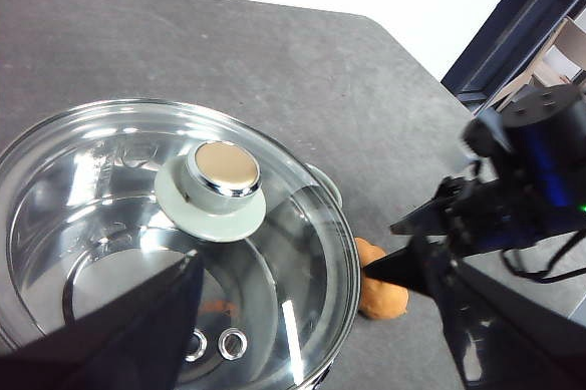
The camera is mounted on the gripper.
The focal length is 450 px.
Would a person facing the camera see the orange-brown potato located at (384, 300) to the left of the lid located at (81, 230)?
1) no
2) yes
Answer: 2
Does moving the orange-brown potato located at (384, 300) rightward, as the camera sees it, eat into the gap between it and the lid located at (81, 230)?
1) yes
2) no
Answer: 2
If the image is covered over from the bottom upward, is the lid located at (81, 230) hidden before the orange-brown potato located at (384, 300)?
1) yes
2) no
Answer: 2
